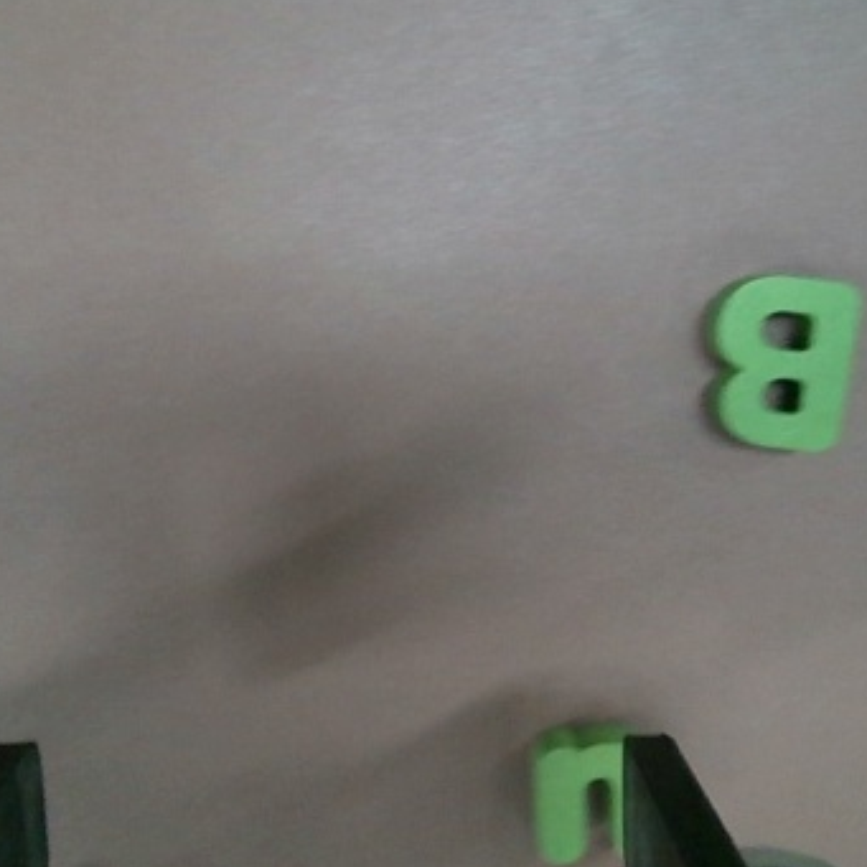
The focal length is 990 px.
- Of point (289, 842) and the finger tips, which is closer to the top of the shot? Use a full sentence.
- The finger tips are closer to the top edge than point (289, 842).
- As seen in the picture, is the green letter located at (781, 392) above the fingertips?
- Yes.
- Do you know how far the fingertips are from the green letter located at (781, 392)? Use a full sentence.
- Measured at the fingertips, my distance to the green letter located at (781, 392) is 10.4 cm.
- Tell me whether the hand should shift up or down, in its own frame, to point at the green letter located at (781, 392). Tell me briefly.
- Move the gripper up.
